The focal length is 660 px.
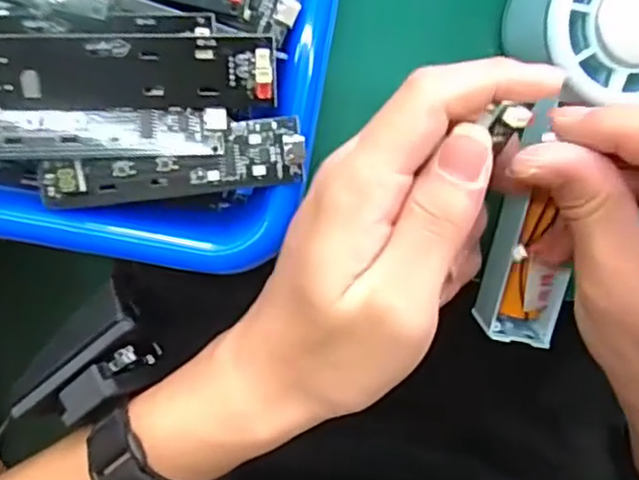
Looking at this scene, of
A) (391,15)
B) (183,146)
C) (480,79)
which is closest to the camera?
(480,79)

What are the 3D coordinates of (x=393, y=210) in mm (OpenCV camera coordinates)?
(23, -9, 204)

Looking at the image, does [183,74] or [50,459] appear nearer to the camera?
[183,74]

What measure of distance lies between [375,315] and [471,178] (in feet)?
0.168

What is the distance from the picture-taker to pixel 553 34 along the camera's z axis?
0.214 meters

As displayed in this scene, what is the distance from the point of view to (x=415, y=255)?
0.652ft

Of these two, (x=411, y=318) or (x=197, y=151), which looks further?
(x=197, y=151)

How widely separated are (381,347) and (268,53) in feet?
0.331

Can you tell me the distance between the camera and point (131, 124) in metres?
0.225

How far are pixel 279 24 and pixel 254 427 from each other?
141 mm

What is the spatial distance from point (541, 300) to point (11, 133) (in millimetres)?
204

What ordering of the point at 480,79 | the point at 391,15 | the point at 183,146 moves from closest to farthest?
the point at 480,79
the point at 183,146
the point at 391,15

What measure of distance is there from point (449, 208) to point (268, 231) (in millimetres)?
71

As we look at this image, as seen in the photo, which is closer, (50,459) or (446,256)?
(446,256)

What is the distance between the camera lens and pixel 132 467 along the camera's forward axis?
24.7 centimetres

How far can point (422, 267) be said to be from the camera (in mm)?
199

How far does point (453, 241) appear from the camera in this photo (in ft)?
0.666

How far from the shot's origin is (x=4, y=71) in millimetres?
216

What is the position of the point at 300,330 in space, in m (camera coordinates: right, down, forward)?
(-0.006, 0.029, 0.213)

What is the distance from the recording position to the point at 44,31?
211 millimetres

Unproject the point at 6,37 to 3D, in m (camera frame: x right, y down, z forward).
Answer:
(-0.099, -0.064, 0.209)

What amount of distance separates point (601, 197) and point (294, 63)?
0.113 metres

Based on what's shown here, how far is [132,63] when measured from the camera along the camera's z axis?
21.5 centimetres
